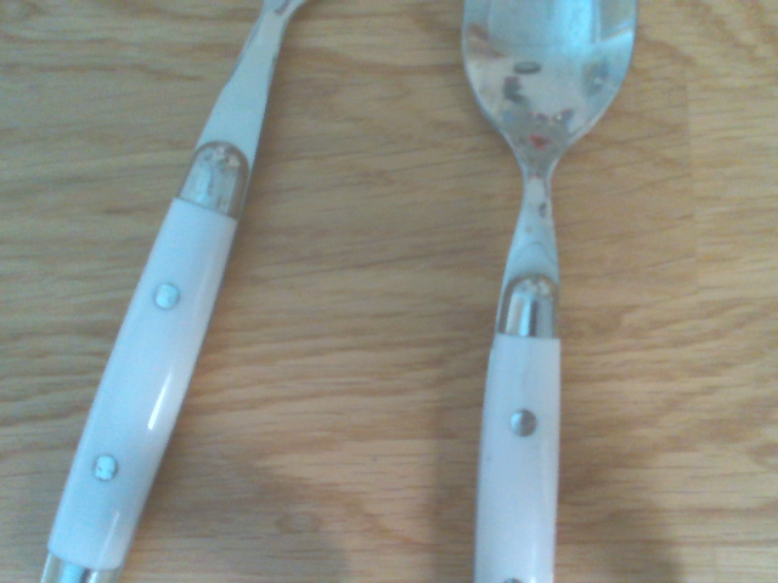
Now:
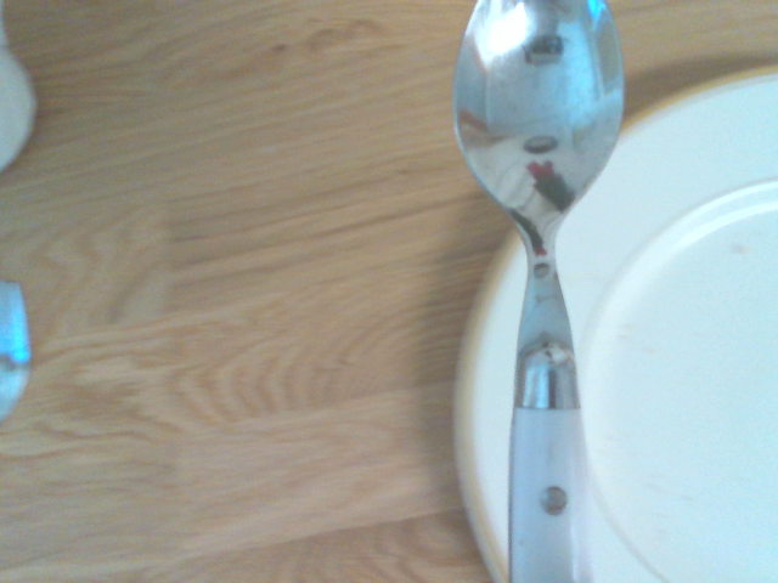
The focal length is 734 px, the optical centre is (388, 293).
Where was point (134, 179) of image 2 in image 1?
out of view
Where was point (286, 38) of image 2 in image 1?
out of view
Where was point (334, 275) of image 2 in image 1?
out of view
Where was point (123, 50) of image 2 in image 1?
out of view
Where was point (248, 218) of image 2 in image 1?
out of view
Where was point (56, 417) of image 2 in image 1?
out of view
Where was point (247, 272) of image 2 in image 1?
out of view
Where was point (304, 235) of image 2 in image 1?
out of view
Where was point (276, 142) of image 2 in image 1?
out of view
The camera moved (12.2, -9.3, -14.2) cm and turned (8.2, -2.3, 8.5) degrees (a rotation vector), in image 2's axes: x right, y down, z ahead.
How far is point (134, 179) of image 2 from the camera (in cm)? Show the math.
In image 1: out of view, so can't triangulate
Depth ≈ 32.8 cm
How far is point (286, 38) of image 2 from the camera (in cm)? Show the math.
In image 1: out of view, so can't triangulate
Depth ≈ 33.7 cm
